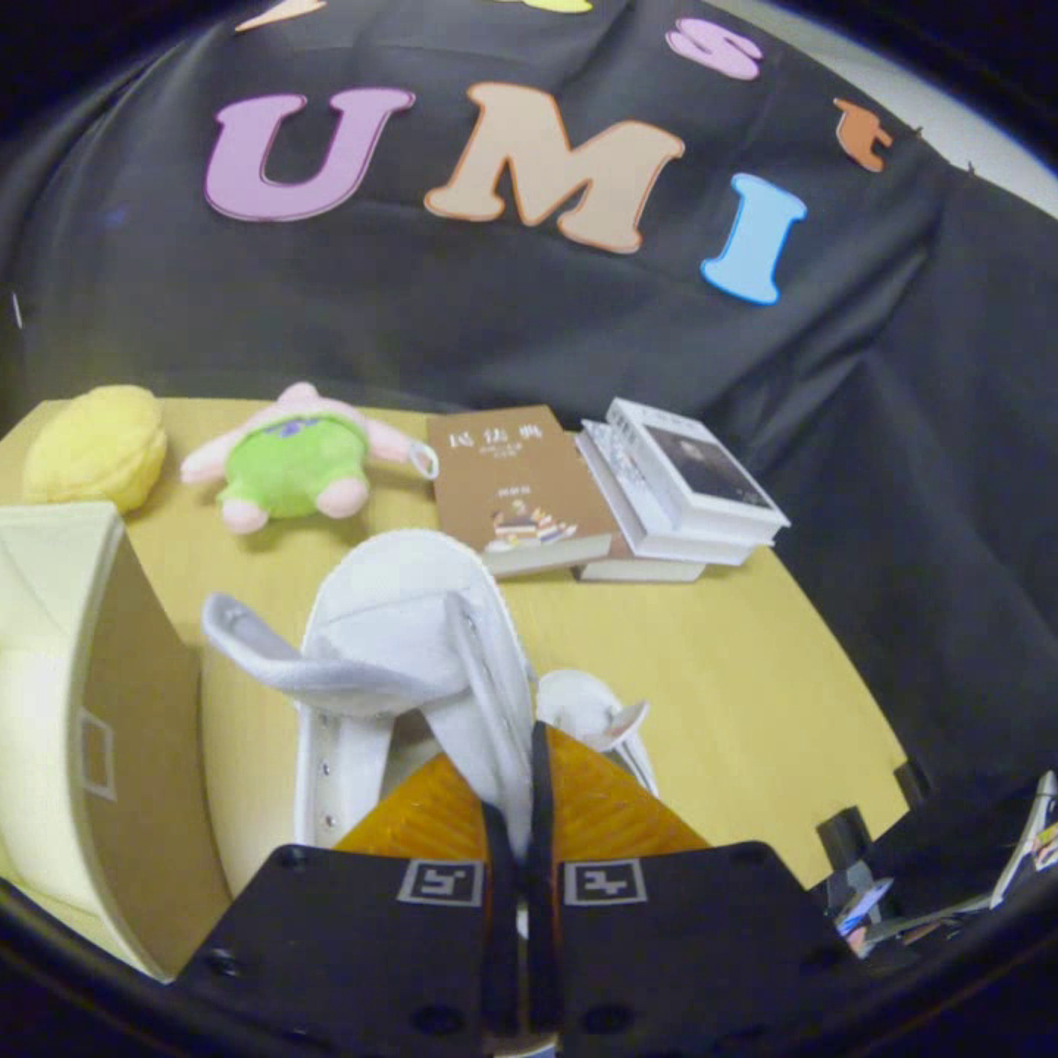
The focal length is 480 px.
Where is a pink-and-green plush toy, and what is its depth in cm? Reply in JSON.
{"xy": [291, 457], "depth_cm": 37.8}
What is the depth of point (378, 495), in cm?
50.9
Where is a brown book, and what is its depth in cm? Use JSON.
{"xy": [520, 501], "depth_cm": 48.5}
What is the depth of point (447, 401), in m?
0.854
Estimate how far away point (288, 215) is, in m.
0.503
